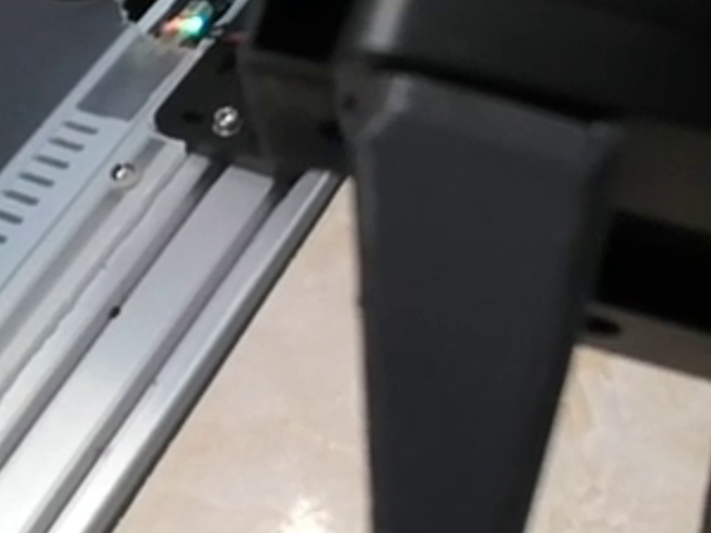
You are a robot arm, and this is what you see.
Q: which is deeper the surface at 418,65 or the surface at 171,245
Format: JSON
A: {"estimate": "surface at 171,245"}
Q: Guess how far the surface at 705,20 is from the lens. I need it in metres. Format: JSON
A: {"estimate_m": 0.087}
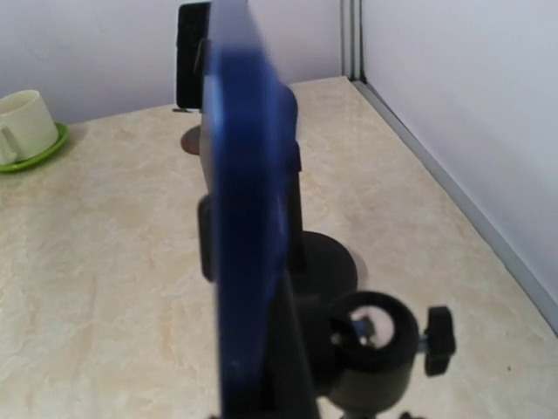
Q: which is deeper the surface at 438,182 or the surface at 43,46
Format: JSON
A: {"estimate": "surface at 43,46"}
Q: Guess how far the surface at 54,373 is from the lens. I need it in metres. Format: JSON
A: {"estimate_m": 0.354}
